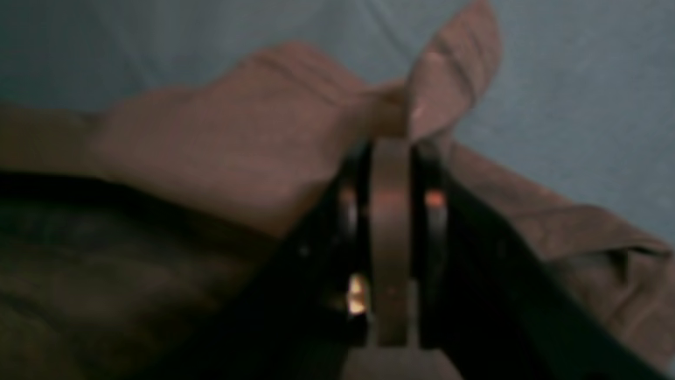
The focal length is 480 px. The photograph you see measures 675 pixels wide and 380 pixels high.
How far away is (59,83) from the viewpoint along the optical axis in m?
0.327

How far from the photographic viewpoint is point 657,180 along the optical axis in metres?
0.169

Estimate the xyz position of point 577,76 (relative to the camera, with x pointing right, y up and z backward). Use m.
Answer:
(0.099, 0.047, -0.186)

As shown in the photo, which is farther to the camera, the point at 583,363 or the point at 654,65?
the point at 654,65

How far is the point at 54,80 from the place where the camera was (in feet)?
1.078

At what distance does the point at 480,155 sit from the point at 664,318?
0.304 feet

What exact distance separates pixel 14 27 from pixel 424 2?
284 millimetres

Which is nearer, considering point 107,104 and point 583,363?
point 583,363

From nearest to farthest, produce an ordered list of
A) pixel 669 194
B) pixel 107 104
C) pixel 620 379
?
pixel 620 379 → pixel 669 194 → pixel 107 104

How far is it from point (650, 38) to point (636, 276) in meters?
0.093

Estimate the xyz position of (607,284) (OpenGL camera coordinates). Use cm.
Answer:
(10.2, -3.6, -16.9)

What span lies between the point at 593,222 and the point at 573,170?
0.023m

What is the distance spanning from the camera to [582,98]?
0.605 ft

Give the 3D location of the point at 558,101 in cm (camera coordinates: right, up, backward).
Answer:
(9.2, 3.7, -18.9)

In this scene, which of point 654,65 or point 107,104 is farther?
point 107,104

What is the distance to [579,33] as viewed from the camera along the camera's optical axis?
0.615 feet

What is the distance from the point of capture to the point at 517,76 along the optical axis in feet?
0.647

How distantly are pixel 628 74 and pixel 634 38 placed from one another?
0.049 ft

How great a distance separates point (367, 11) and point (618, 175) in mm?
137

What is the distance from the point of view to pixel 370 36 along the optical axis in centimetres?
23.1

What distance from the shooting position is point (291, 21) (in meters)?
0.252

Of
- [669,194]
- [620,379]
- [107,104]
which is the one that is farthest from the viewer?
[107,104]

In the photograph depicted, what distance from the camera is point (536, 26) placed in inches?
7.70
